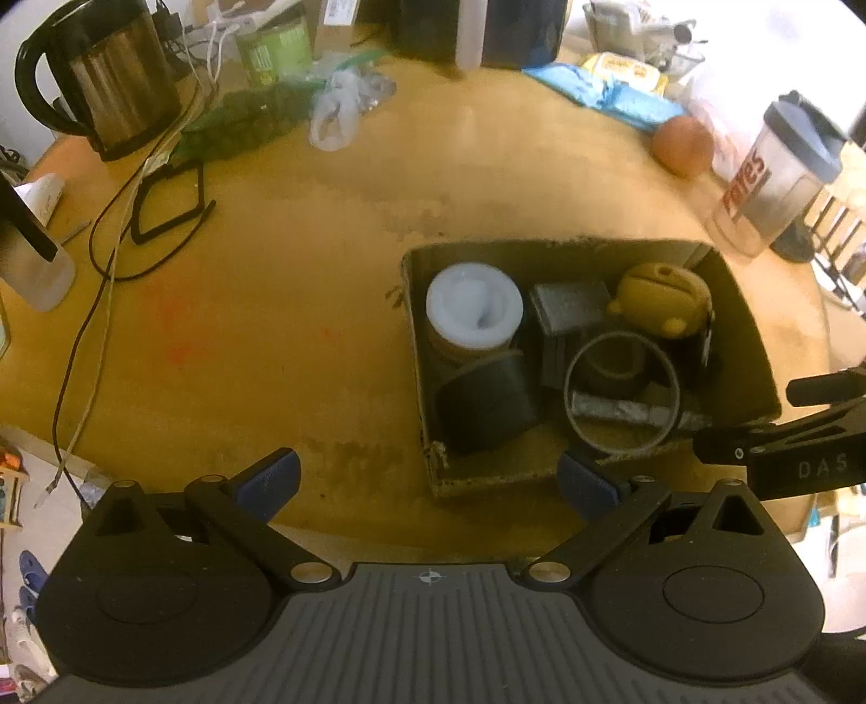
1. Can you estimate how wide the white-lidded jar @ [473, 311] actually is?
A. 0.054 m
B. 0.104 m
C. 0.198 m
A
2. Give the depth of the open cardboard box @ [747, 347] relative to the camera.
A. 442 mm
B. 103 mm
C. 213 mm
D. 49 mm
C
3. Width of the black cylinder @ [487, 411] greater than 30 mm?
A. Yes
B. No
A
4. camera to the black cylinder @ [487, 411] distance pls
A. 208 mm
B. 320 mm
A
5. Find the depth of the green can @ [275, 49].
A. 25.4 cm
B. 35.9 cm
B
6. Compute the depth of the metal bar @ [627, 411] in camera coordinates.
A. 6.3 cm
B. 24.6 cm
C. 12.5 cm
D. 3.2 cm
B
